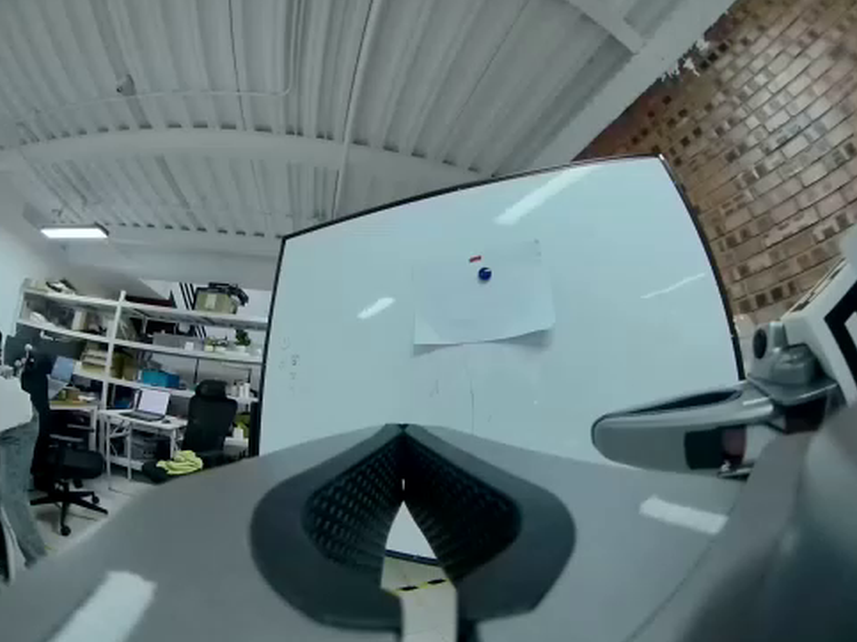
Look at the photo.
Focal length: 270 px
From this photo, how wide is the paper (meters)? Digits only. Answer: 0.177
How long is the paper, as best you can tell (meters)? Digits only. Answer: 0.285
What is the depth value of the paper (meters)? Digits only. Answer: 0.543
